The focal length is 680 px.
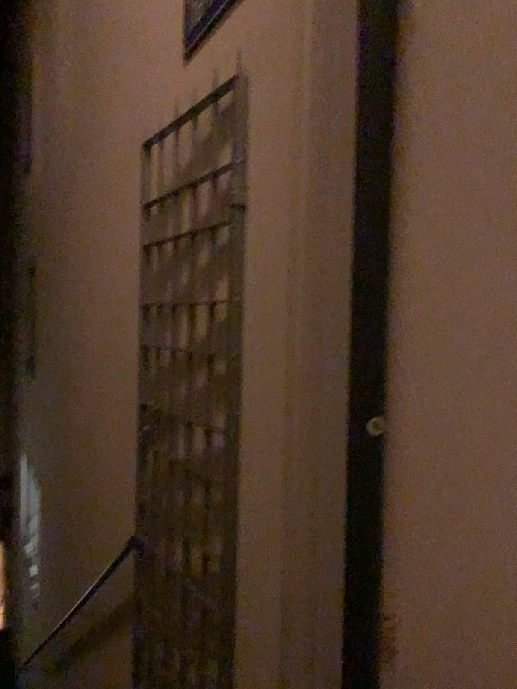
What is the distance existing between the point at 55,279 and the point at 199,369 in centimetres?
269

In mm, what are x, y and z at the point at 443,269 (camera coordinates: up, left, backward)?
(205, -507, -1893)

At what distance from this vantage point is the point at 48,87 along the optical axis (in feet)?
16.4

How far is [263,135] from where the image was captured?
5.38 ft

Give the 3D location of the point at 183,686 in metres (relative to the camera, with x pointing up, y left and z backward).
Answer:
(-1.09, 0.24, -2.15)

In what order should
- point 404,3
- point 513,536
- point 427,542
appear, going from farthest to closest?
1. point 513,536
2. point 427,542
3. point 404,3

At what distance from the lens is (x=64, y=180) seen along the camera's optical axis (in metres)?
4.40

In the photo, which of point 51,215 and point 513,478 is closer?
point 513,478

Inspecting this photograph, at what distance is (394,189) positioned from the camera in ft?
5.76

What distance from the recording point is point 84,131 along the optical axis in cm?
408

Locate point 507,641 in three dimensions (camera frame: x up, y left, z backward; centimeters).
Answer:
(-95, -79, -218)

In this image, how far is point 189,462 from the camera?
2.16m

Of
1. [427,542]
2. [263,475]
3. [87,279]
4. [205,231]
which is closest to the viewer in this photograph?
[263,475]

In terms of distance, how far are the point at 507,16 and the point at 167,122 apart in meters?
1.12

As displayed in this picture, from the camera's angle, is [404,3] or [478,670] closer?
[404,3]

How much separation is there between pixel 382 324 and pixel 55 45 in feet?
13.8

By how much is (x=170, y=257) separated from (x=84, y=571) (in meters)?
2.34

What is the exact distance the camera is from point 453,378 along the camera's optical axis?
6.36 ft

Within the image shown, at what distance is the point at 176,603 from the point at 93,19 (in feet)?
10.9

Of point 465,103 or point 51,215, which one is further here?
point 51,215

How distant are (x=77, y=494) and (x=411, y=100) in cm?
300

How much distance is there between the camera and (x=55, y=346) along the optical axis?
436cm

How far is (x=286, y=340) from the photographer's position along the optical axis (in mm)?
1563
